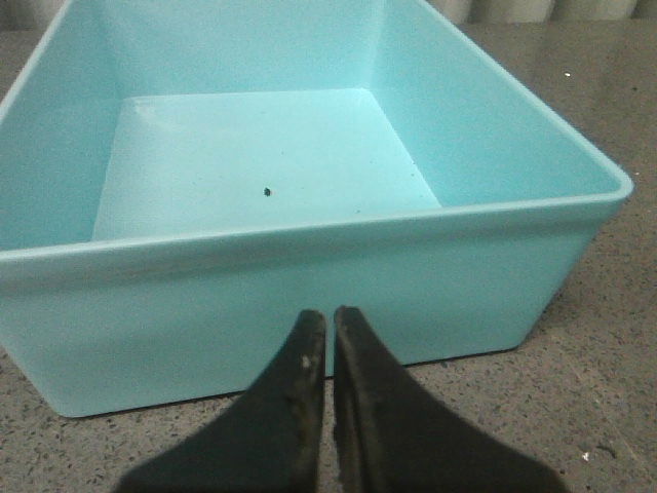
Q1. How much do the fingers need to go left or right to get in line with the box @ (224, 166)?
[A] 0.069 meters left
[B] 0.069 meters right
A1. [A] 0.069 meters left

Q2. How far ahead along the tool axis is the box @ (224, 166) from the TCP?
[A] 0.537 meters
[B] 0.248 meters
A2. [B] 0.248 meters

